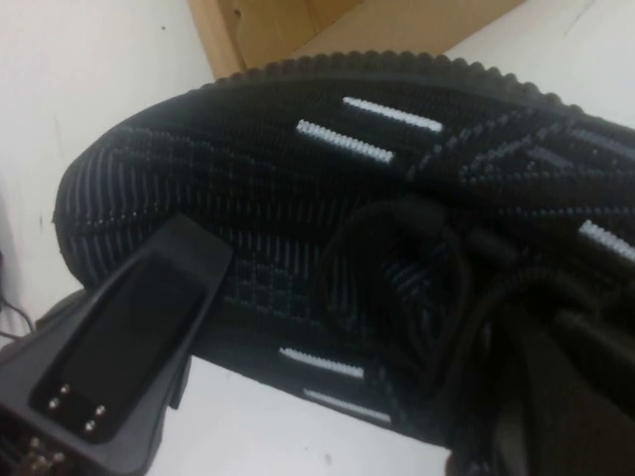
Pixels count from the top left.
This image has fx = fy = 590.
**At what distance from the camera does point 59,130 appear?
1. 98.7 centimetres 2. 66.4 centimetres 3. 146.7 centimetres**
2. 66.4 centimetres

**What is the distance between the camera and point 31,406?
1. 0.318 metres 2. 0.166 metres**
2. 0.166 metres

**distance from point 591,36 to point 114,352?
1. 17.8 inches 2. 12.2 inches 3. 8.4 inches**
2. 12.2 inches

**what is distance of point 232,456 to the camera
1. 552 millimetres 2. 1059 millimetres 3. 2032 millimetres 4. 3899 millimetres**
1. 552 millimetres

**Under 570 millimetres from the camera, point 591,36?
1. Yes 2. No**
1. Yes

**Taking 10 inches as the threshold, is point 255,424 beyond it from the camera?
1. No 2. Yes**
2. Yes

